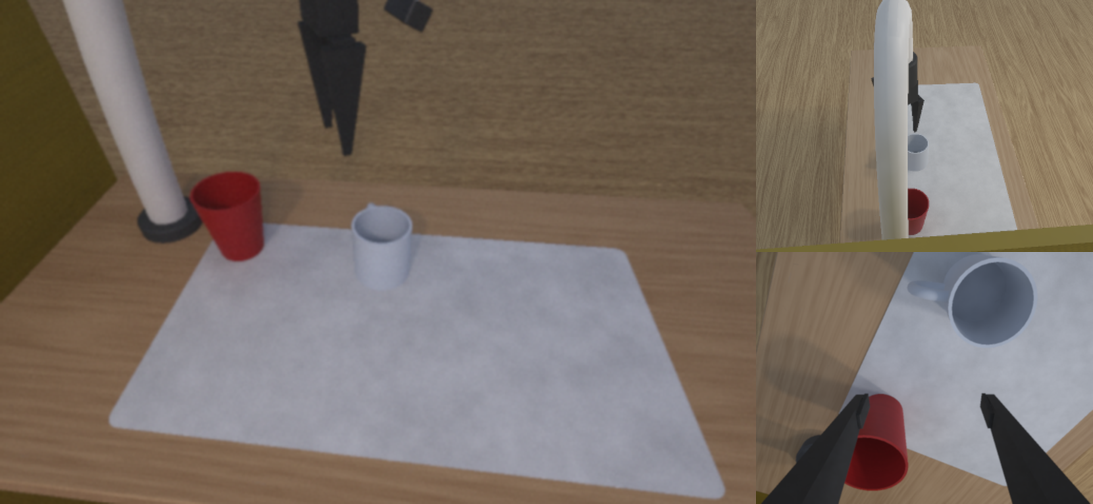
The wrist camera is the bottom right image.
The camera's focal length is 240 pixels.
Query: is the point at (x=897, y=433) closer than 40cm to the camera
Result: Yes
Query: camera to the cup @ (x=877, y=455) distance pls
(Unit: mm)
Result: 322mm
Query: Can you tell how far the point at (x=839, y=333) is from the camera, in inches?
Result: 12in
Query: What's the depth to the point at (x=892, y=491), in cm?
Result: 44cm
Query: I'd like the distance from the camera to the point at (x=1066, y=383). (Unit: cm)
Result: 33cm
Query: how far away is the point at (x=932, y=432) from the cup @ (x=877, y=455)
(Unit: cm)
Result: 9cm
